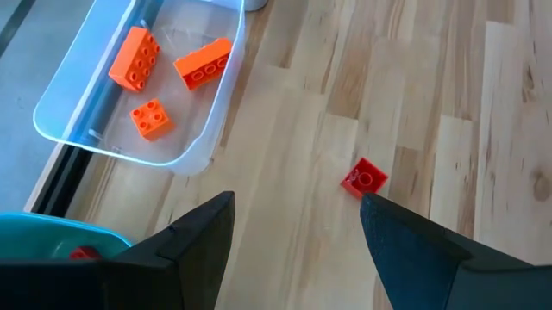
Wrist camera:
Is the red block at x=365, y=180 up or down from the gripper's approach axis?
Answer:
Down.
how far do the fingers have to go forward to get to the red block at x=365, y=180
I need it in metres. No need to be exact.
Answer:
0.16 metres.
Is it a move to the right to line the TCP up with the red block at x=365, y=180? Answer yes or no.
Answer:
Yes.
